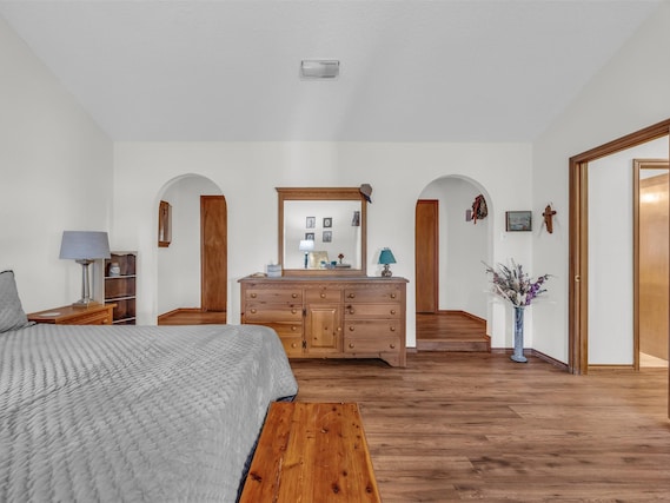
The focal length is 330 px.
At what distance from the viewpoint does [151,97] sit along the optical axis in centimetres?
311

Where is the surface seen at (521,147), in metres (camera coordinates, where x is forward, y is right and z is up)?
(3.89, 2.13, 1.20)

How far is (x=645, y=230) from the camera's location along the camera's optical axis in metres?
3.56

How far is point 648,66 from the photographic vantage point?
8.44ft

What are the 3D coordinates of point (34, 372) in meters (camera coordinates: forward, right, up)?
(1.14, -1.10, -0.44)

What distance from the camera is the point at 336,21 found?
2.52 m

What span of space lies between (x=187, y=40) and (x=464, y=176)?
10.2 feet

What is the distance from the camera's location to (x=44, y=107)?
2.76 metres

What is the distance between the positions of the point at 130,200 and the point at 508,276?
4.39m

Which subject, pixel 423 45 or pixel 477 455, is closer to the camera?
pixel 477 455

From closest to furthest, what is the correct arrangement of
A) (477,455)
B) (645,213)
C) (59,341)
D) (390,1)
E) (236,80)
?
(59,341)
(477,455)
(390,1)
(236,80)
(645,213)

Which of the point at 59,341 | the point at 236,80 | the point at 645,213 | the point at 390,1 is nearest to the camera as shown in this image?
the point at 59,341

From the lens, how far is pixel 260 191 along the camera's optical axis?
3.77 m

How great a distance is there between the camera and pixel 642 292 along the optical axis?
3.59 m

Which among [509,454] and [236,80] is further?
[236,80]

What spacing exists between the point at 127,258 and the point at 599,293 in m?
4.94

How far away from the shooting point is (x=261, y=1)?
2395 millimetres

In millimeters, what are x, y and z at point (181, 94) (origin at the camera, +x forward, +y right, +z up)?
(3101, -1490, 1518)

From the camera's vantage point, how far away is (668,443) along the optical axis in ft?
6.87

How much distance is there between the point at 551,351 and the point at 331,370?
230 centimetres

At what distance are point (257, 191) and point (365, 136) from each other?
1.39m

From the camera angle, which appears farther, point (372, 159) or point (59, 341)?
point (372, 159)

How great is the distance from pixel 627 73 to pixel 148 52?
3910mm
